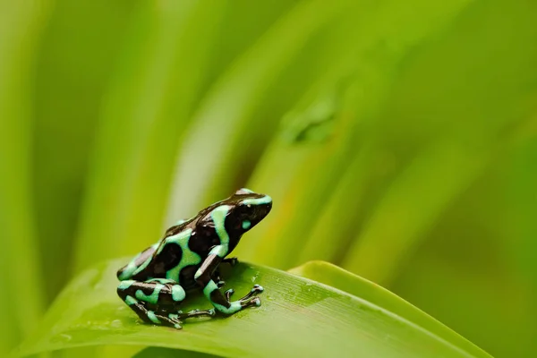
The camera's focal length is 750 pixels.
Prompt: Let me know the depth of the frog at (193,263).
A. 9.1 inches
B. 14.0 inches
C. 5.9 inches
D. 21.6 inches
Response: C

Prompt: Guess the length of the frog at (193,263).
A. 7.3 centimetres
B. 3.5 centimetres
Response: B

